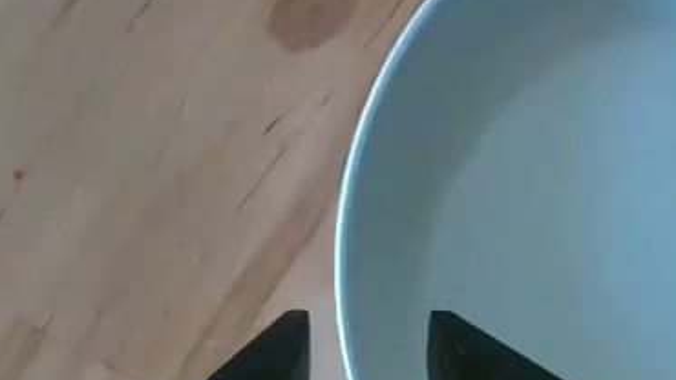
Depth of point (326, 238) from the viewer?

16.1 centimeters

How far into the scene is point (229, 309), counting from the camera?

15.2 centimeters

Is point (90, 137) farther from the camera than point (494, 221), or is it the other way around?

Point (494, 221)

